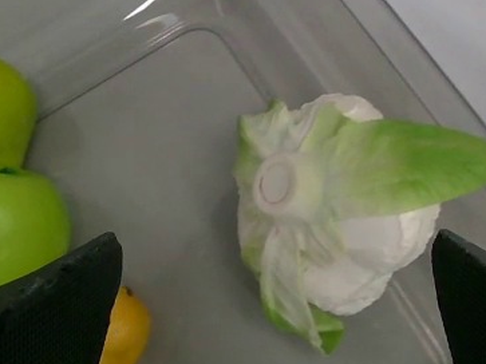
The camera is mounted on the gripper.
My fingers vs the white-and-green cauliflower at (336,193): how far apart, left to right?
1.2 inches right.

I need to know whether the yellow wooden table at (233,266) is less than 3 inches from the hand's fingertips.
This photo doesn't show any yellow wooden table.

